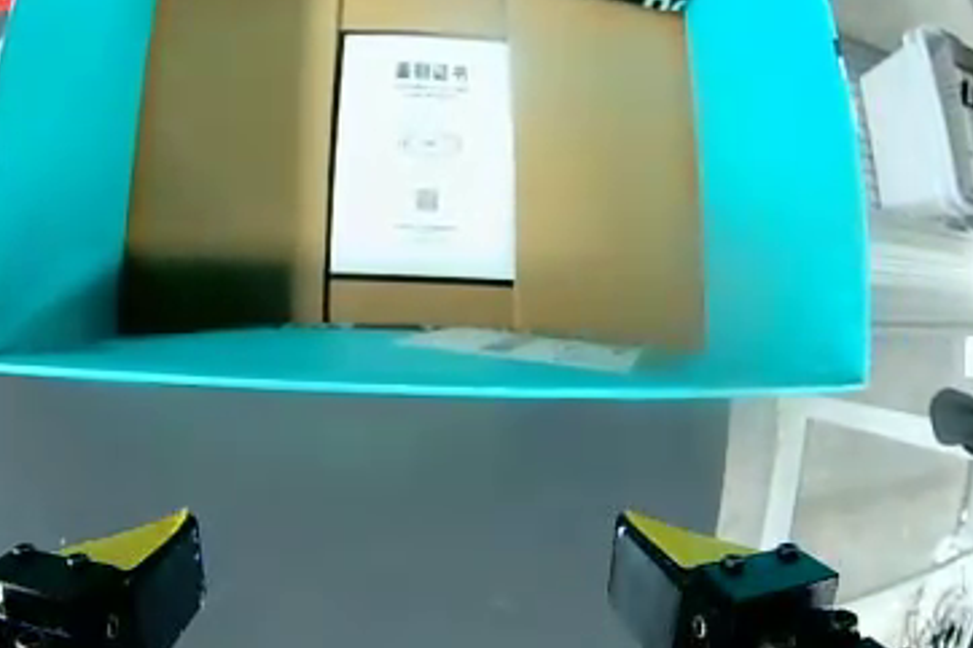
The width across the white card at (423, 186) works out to 11.1 cm.
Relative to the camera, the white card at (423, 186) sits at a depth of 34.6 cm.
